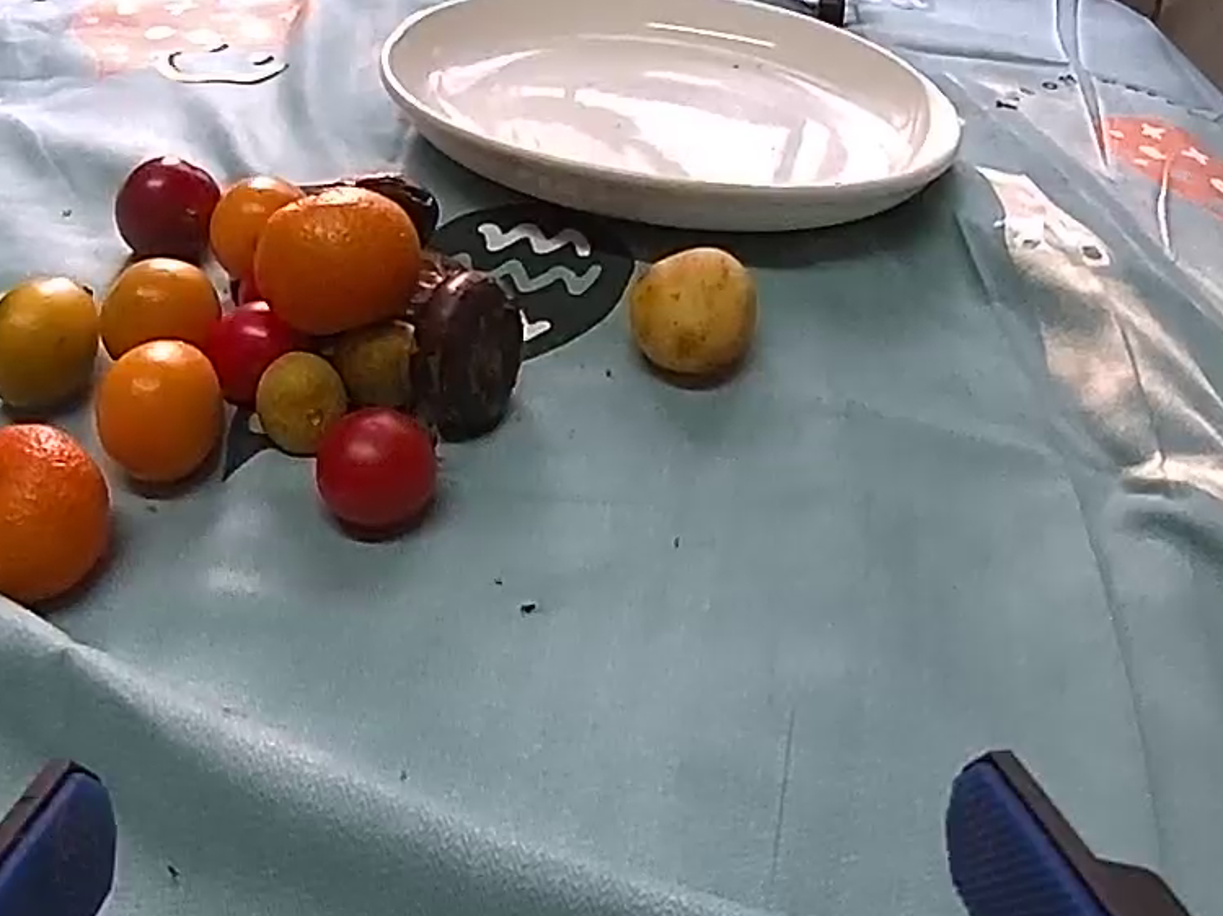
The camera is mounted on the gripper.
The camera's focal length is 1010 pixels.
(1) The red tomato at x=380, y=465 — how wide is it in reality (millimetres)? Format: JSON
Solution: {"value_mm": 30}
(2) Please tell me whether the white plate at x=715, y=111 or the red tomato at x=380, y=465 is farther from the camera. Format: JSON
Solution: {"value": "white plate"}
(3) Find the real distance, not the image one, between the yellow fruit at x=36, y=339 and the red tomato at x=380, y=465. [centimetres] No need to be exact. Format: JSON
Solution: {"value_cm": 12}
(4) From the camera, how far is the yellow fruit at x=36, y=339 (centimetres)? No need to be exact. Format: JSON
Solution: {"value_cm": 27}
